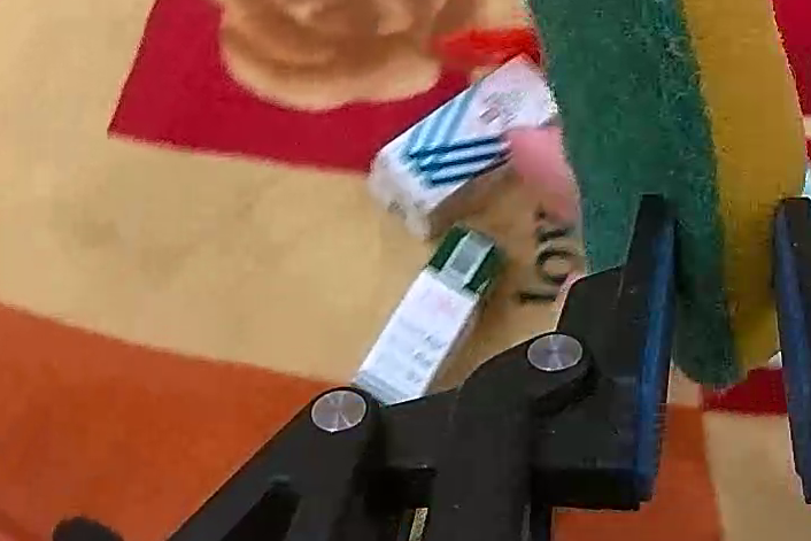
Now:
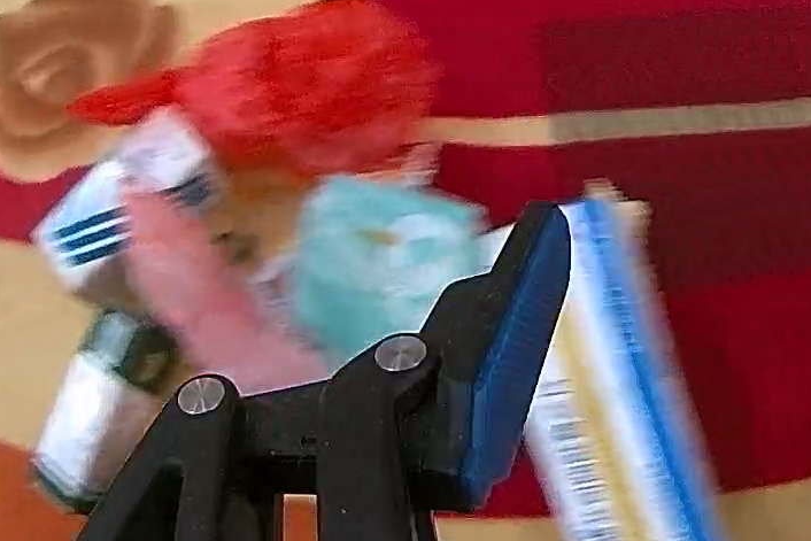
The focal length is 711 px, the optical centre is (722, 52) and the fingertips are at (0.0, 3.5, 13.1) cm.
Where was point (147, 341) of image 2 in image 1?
[492, 265]
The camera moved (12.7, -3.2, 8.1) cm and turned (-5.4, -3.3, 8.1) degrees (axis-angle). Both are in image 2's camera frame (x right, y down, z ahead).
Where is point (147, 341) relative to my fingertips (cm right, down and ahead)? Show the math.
In image 1: (492, 265)
Lens distortion: too large to triangulate
Depth by eye ≈ 15.3 cm
Right of the camera ≈ -18.0 cm
Down from the camera ≈ 9.1 cm
From the fingertips = (right, down, depth) − fingertips = (-18.0, 9.1, 15.3) − (0.0, 3.5, 13.1) = (-18.0, 5.6, 2.2) cm
Between the fingers? no
